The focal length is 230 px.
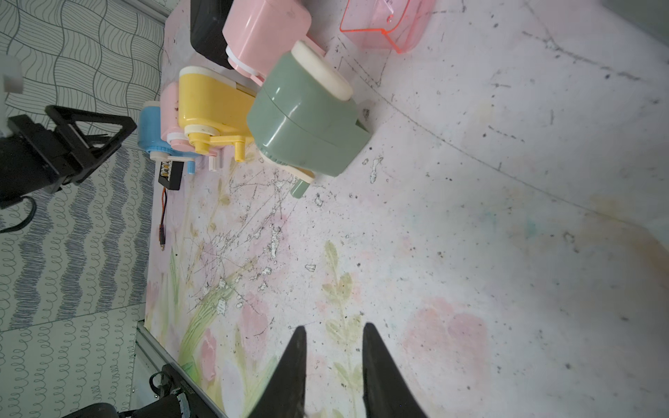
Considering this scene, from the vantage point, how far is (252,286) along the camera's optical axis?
294 millimetres

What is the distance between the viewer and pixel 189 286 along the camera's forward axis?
0.408 meters

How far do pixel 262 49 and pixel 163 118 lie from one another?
0.630ft

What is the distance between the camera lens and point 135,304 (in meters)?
0.566

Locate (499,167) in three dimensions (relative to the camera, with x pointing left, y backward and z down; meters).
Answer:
(-0.104, -0.146, -0.022)

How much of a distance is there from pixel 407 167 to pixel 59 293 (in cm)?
69.5

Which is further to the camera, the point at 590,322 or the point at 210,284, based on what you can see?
the point at 210,284

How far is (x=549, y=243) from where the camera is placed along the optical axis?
0.423 ft

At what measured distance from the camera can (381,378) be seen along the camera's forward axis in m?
0.067

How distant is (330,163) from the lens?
19.6cm

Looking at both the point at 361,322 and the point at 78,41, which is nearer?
the point at 361,322

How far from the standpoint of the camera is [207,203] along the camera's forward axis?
387mm

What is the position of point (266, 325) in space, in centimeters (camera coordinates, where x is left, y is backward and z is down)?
(7.6, -27.4, 13.2)

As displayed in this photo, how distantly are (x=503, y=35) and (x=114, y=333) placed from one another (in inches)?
31.92

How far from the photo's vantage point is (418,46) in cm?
18.2

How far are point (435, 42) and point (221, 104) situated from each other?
0.222 metres

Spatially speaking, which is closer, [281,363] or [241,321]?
[281,363]
